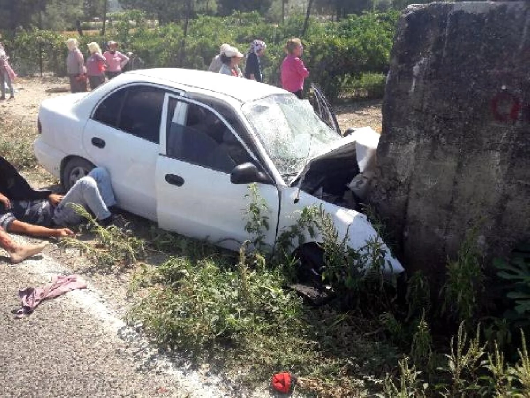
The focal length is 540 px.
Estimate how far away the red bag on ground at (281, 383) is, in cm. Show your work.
Edges: (283, 371), (283, 393)
Actual size ≈ 13.8 cm
Apparent size = 393 - 371 = 22 px
Depth = focal length * actual size / apparent size = 540 * 13.8 / 22 = 338.7 cm
